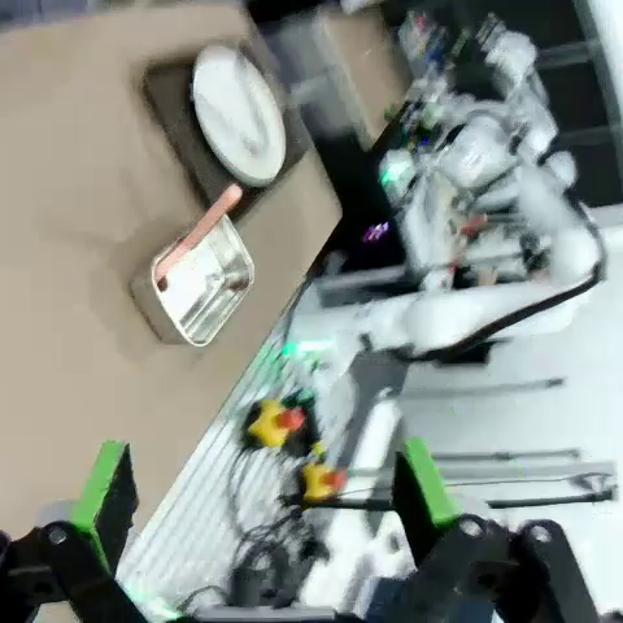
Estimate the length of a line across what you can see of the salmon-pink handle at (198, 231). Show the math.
True size ≈ 14.8 cm
Edge pixels: (156, 281), (237, 186)
Apparent size = √((237 − 156)² + (281 − 186)²) = 125 px
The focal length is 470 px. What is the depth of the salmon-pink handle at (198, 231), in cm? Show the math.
Distance = focal length × true size ÷ apparent size = 470 × 14.8 ÷ 125 = 55.6 cm
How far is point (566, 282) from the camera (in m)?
0.770
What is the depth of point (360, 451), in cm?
126.1
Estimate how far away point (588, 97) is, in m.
3.390
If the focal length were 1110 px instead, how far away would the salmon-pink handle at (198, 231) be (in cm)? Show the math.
Distance = focal length × true size ÷ apparent size = 1110 × 14.8 ÷ 125 = 131.4 cm
